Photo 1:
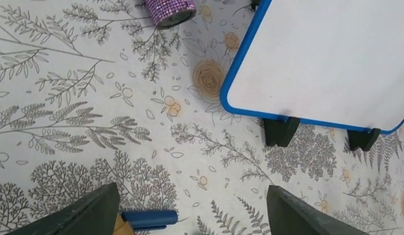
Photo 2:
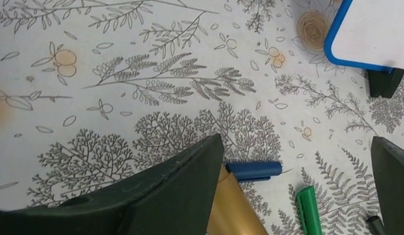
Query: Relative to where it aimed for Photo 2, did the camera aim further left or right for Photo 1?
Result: right
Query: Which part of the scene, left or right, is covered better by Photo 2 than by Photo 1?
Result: left
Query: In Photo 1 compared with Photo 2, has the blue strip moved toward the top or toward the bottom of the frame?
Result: toward the bottom
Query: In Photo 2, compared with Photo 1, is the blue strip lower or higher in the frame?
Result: higher
